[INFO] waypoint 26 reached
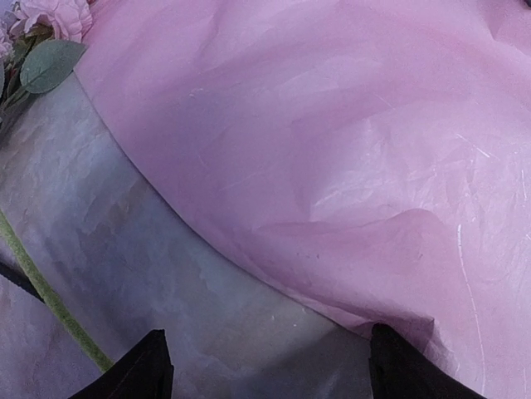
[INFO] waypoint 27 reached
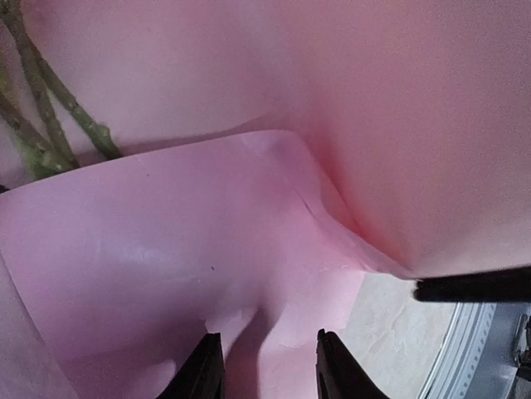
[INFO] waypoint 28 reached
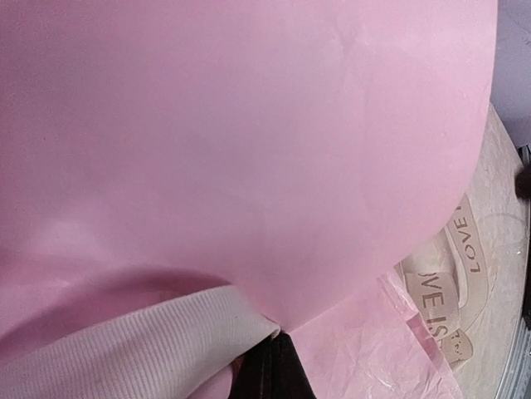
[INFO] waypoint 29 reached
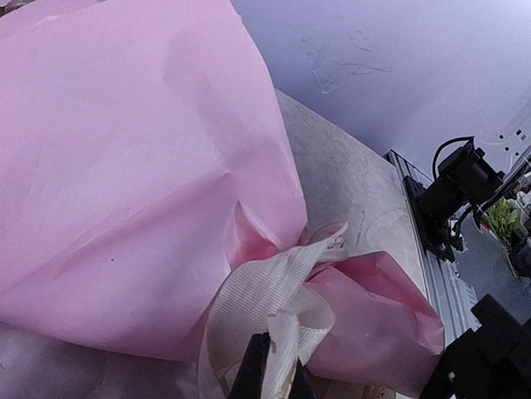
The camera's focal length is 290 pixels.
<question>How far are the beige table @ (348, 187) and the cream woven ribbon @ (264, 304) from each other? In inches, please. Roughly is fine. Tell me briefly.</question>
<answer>roughly 11 inches</answer>
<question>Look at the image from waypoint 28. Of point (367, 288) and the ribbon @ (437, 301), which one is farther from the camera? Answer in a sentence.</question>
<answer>The ribbon @ (437, 301) lies farther out.</answer>
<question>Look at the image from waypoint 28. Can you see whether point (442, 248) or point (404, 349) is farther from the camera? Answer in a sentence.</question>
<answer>I think point (442, 248).</answer>
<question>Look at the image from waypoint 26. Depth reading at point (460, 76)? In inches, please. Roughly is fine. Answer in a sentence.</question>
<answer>It's roughly 4 inches from the lens.</answer>
